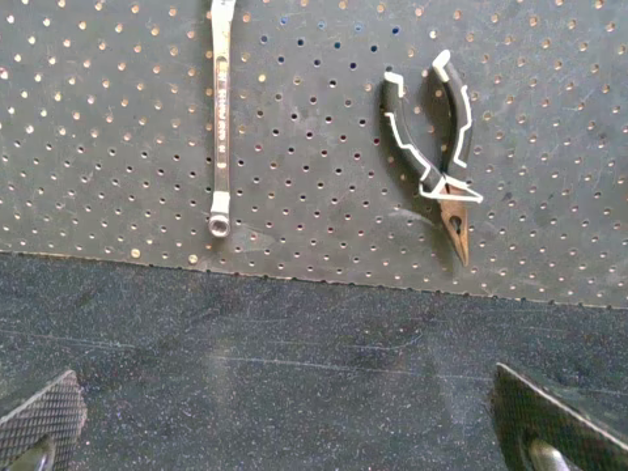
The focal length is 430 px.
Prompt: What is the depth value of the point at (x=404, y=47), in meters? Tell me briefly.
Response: The point at (x=404, y=47) appears at a camera distance of 0.302 m.

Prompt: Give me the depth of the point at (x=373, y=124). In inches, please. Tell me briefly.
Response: In camera coordinates, the point at (x=373, y=124) has a depth of 12.8 in.

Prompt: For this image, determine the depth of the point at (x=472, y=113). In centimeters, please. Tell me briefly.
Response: In camera coordinates, the point at (x=472, y=113) has a depth of 32.3 cm.

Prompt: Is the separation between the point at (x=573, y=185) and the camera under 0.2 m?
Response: No

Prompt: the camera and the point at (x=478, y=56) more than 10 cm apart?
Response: Yes

